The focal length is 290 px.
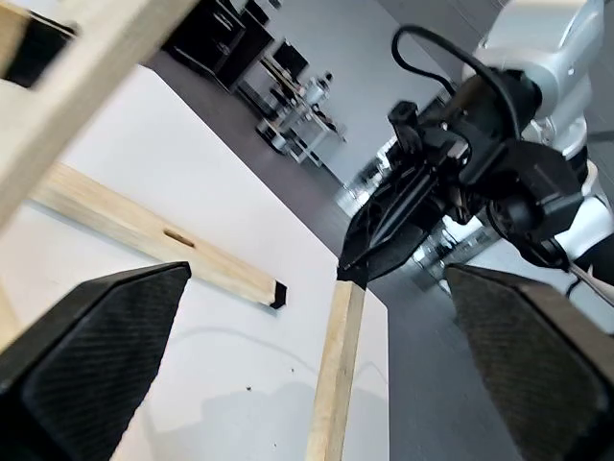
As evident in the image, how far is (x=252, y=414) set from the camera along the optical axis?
219mm

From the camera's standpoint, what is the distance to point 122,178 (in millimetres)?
295

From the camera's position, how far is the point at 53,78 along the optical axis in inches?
4.22

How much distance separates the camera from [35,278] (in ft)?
0.576

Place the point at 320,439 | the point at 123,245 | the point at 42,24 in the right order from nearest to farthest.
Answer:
the point at 42,24
the point at 320,439
the point at 123,245

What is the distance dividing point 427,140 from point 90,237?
9.76 inches

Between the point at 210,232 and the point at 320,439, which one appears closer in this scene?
the point at 320,439

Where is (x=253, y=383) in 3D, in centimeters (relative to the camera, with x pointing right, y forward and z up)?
(-4.9, 23.9, -10.8)

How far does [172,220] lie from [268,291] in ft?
0.411

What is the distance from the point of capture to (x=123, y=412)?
64 millimetres

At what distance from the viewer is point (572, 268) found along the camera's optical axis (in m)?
0.316

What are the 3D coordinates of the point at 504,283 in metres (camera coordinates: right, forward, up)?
(0.043, 0.066, -0.007)

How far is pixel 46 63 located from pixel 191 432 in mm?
197

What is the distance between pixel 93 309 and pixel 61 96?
0.327ft

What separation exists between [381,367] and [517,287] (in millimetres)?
384

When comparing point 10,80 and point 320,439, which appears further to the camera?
point 320,439

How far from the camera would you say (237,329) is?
265 mm

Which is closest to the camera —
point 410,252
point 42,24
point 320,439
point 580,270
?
point 42,24

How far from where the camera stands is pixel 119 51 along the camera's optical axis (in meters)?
0.110

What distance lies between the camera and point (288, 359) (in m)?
0.286

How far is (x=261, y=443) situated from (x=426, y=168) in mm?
214

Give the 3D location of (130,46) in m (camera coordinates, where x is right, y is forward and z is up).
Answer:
(-0.071, 0.112, 0.079)
